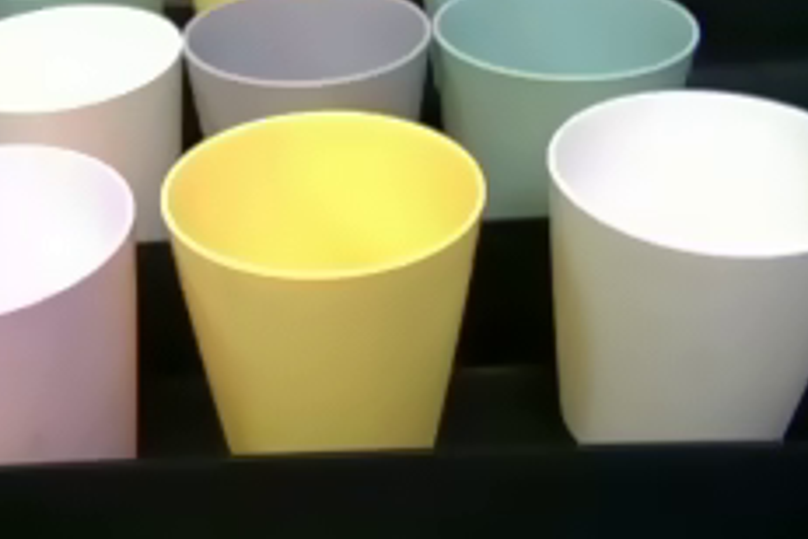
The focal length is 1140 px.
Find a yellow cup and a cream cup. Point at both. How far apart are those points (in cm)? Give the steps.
Yellow cup: pixel (327, 278), depth ≈ 23.4 cm
Cream cup: pixel (718, 267), depth ≈ 22.8 cm
Offset across the image ≈ 7.8 cm
Depth offset = 23.4 - 22.8 = 0.6 cm
Distance = √(offset across the image² + depth offset²) = √(7.8² + 0.6²) = 7.8 cm
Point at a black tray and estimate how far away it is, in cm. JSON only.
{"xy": [337, 505], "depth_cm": 26.4}
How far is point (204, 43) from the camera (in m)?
0.36
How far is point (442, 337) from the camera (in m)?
0.26
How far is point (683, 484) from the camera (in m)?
0.26
